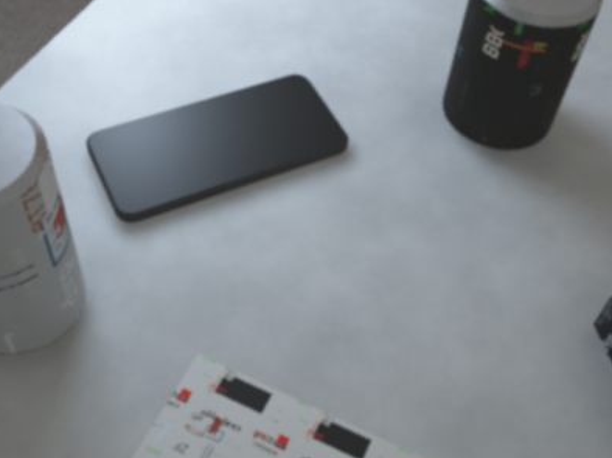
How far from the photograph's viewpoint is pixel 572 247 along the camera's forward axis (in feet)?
1.613

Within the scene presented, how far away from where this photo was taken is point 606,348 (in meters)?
0.448

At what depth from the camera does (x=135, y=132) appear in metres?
0.515

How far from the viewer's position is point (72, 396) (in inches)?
16.43

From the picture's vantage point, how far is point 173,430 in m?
0.409

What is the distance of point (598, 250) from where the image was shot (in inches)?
19.35

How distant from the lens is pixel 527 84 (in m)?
0.484

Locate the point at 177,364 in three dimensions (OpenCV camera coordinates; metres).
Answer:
(-0.066, 0.070, 0.431)

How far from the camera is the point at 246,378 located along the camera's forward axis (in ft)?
1.406
